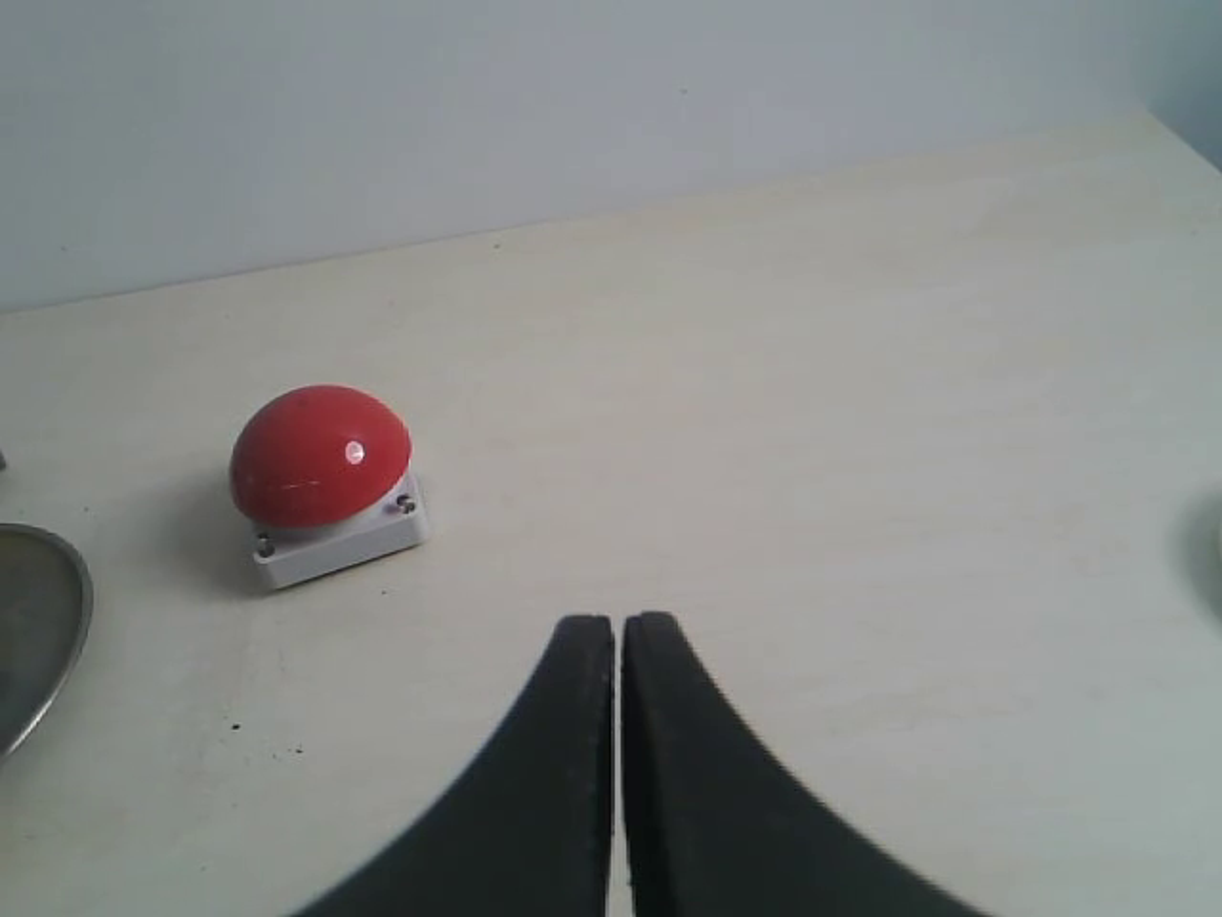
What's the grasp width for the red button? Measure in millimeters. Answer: 83 mm
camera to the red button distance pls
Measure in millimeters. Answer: 446 mm
